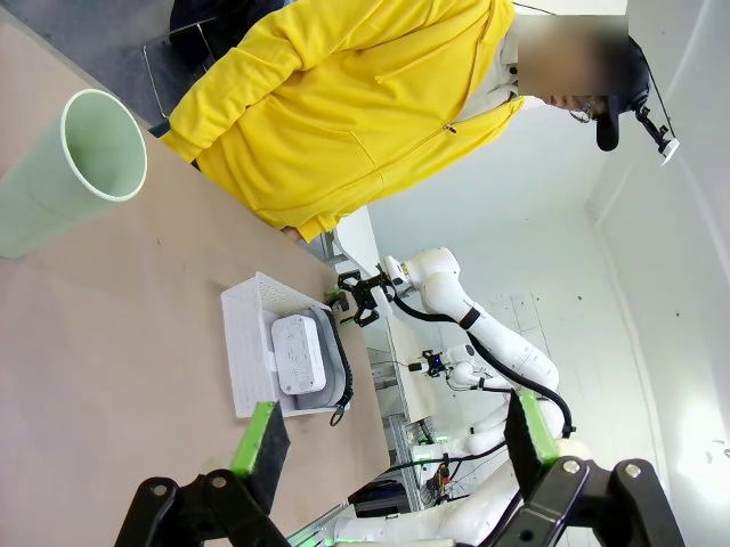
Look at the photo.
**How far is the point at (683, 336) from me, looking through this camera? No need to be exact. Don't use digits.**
two hundred thirty-four centimetres

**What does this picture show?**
A sideways view from a robot gripper shows a table with a pale green cup and a white basket of items, with a person in a yellow jacket and white robot arms beyond it.

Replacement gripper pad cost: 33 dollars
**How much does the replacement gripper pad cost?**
33 dollars

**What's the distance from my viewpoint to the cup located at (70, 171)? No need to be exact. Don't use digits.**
twenty centimetres

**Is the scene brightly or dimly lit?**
Brightly lit

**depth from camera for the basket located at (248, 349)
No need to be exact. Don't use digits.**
fifty-seven centimetres

